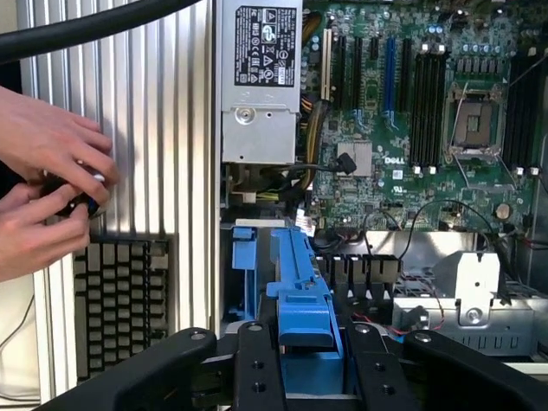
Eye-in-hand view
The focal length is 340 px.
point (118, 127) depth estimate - 17.8 inches
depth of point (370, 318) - 15.1 inches
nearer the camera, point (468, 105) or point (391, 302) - point (391, 302)
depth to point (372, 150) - 17.6 inches
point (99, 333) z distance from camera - 17.8 inches
